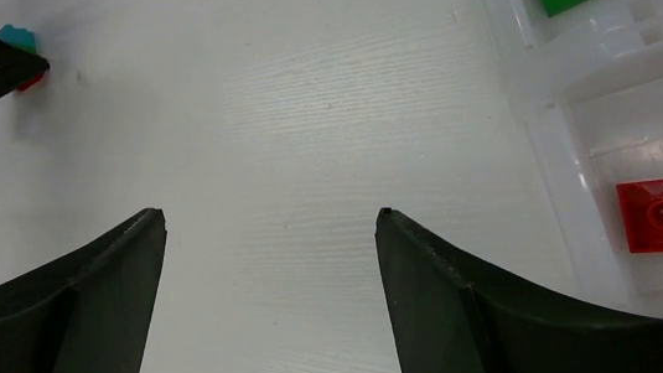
1. distance left right from fingers to the large red lego? (in centimetres) Positive means left.
-16.6
2. Quick check: fingertips to the large red lego, along the approach axis, how far? (in centimetres)
4.4
